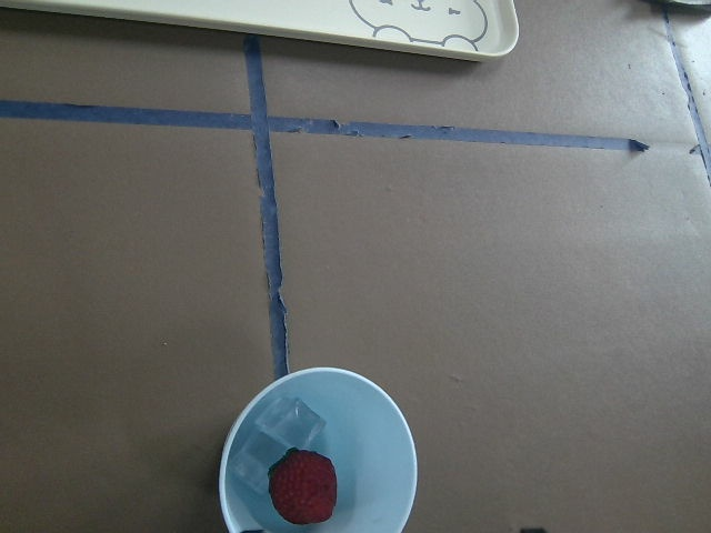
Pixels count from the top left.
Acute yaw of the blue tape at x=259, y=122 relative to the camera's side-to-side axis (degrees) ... 82
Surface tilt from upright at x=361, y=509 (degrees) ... 8
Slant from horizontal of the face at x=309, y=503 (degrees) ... 9
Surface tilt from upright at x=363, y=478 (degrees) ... 12
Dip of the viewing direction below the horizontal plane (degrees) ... 65
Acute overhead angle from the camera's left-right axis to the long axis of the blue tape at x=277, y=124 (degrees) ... 8
